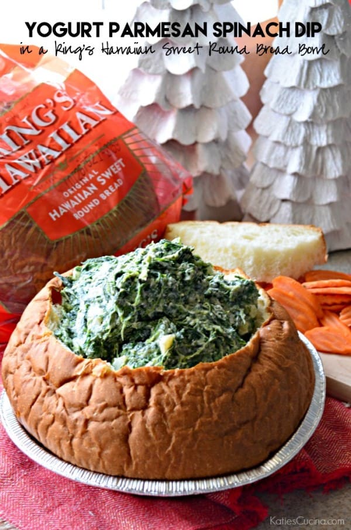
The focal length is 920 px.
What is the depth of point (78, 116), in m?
0.784
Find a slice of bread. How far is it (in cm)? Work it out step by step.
Pixel: (254, 246)
Opposite edges: (164, 236), (327, 255)
Apparent span = sqrt((327 - 164)^2 + (255 - 236)^2) = 164 px
Actual span ≈ 14.3 cm
Distance from the camera = focal length * actual span / apparent span = 920 * 14.3 / 164 = 80.2 cm
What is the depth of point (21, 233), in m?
0.734
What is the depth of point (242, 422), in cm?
55.1
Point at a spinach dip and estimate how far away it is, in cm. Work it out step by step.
Pixel: (154, 309)
Opposite edges: (52, 307), (261, 313)
Apparent span = sqrt((261 - 52)^2 + (313 - 307)^2) = 209 px
Actual span ≈ 13.3 cm
Distance from the camera = focal length * actual span / apparent span = 920 * 13.3 / 209 = 58.5 cm
